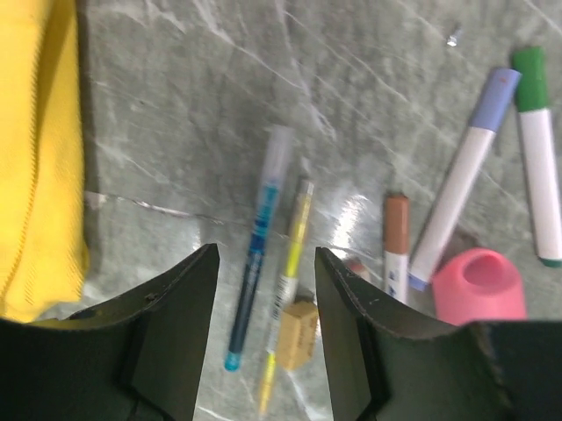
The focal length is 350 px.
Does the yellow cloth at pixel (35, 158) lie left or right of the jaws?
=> The yellow cloth? left.
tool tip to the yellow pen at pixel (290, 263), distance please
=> 40 mm.
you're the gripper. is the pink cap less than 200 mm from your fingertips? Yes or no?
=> Yes.
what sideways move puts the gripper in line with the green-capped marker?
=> Something like 142 mm right.
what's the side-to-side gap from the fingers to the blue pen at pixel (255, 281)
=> It comes to 7 mm left.
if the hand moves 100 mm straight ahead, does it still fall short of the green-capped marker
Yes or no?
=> No.
